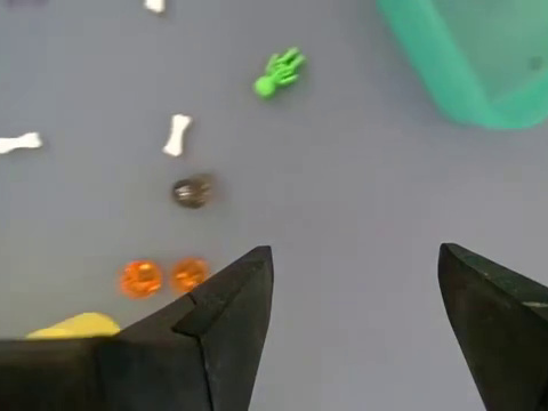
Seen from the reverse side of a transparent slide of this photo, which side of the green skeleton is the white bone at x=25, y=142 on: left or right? Right.
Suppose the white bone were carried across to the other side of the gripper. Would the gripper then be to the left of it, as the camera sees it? Yes.
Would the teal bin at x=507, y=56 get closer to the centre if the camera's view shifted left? No.
